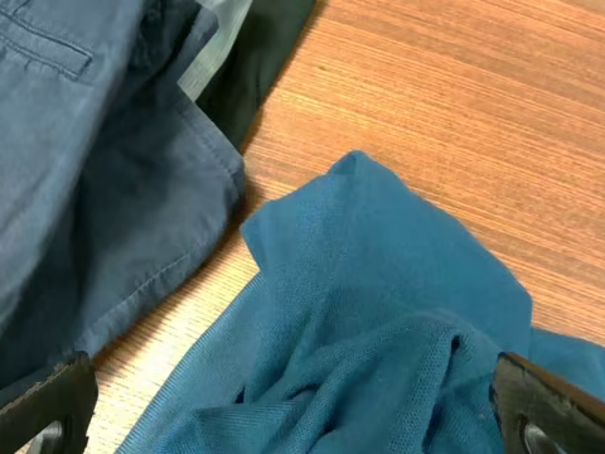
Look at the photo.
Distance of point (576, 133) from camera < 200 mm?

No

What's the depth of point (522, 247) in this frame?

262 mm

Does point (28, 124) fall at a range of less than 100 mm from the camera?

No

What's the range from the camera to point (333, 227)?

195 mm

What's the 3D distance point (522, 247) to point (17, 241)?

275 mm

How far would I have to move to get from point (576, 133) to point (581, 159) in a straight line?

21 mm

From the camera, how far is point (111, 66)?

179 mm

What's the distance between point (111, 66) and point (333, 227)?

124 mm

